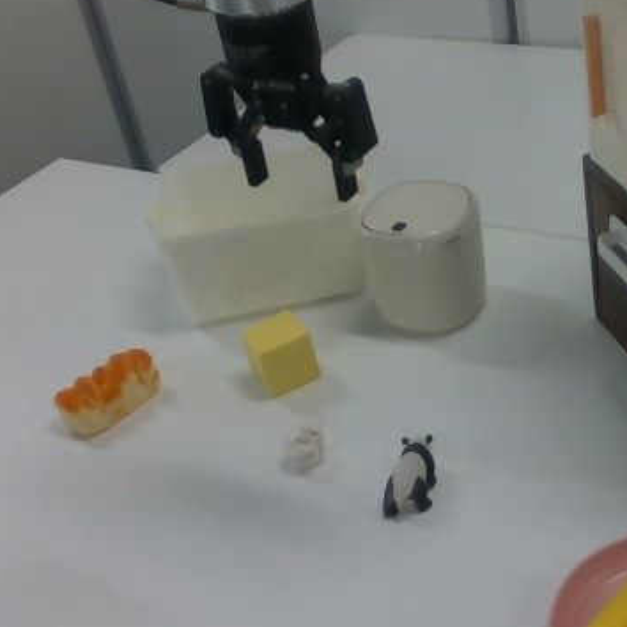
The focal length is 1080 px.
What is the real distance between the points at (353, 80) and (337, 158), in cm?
6.5
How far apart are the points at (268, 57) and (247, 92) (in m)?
0.066
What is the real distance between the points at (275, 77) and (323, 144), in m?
0.069
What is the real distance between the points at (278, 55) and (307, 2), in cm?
5.2
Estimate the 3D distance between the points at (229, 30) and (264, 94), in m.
0.068
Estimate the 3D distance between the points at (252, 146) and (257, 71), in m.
0.109
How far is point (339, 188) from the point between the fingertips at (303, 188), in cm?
4.8
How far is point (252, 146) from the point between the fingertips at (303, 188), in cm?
5.6
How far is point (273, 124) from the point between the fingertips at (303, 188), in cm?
6.6
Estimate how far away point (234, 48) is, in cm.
81.5
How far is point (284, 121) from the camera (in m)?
0.868
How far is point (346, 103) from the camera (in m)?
0.828
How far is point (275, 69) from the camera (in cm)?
81.7
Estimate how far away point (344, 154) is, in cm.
86.3
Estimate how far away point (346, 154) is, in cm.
86.4
